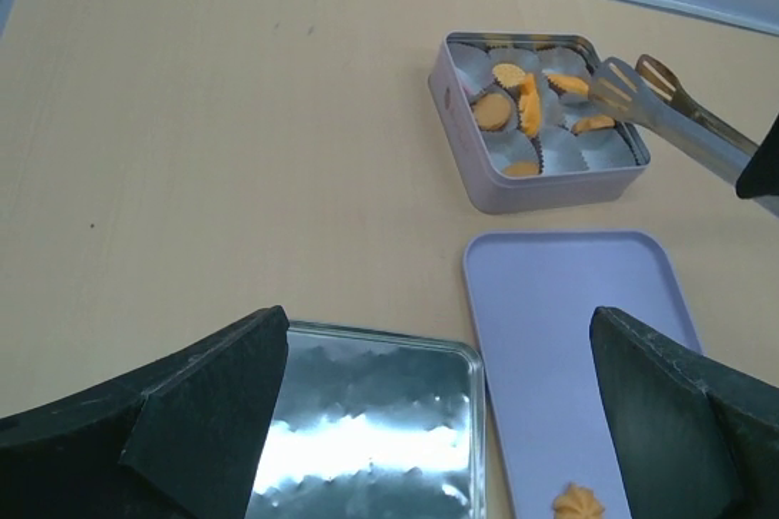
Should someone who says the orange flower cookie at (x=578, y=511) appears left of the gripper in the wrist camera view be corrected?
A. yes
B. no
A.
Seen from the wrist camera, if the arm fetches the orange flower cookie and brings it back to the gripper's starting point, is the trip out a move to the left?
A. yes
B. no
B.
